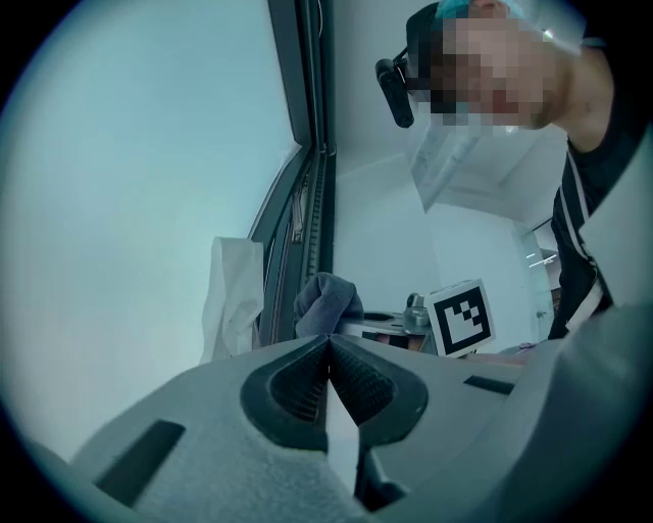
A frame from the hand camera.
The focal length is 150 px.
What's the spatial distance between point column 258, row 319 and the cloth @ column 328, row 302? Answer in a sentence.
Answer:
The Euclidean distance from point column 258, row 319 to the cloth @ column 328, row 302 measures 187 millimeters.
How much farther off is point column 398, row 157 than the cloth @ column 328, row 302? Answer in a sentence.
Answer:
Relative to the camera, point column 398, row 157 is deeper than the cloth @ column 328, row 302 by 294 millimeters.
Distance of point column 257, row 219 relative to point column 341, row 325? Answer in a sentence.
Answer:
The segment joining point column 341, row 325 and point column 257, row 219 has a length of 274 millimeters.
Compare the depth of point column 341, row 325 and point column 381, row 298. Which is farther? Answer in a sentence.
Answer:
Of point column 341, row 325 and point column 381, row 298, the more remote from the camera is point column 381, row 298.
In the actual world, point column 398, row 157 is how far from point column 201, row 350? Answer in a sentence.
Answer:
As the crow flies, point column 398, row 157 to point column 201, row 350 is 738 millimeters.
